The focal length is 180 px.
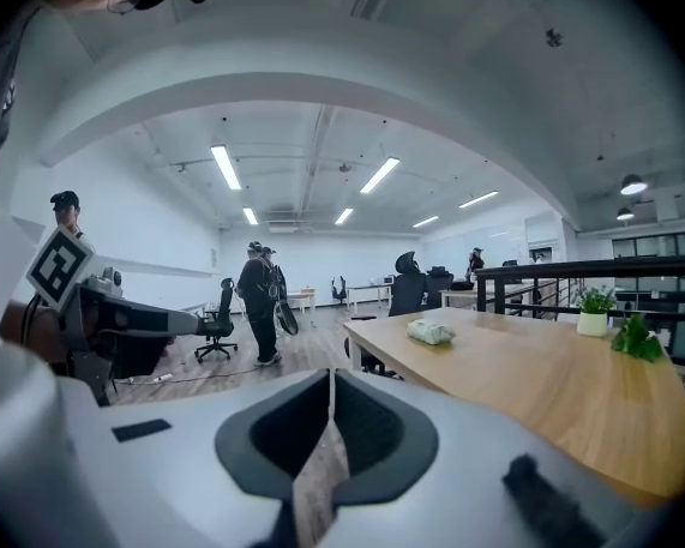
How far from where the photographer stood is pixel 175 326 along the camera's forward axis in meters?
0.139

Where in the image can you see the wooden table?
[544, 389]

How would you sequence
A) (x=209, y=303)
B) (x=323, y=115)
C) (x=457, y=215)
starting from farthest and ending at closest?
1. (x=457, y=215)
2. (x=209, y=303)
3. (x=323, y=115)

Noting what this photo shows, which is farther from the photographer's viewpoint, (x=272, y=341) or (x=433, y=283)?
(x=433, y=283)

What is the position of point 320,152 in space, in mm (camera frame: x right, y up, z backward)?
(-390, 2303, -3076)

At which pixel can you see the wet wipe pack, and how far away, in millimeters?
(432, 331), 563 millimeters

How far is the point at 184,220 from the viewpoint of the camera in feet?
10.691

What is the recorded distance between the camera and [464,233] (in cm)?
527.0

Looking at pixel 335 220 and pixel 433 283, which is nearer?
pixel 433 283

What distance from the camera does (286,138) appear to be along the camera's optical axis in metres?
2.603

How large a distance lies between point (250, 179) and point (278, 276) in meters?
2.904

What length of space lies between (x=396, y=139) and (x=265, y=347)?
423.7 cm

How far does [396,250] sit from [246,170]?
17.671 feet

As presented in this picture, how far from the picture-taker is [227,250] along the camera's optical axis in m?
5.418

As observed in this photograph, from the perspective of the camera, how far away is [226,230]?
5.454 m

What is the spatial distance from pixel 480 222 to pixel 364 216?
3.868 metres

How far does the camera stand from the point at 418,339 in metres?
0.641

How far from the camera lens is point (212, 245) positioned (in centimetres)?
482.7

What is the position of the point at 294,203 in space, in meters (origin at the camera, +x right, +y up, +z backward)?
(-1.428, 2.142, -5.161)
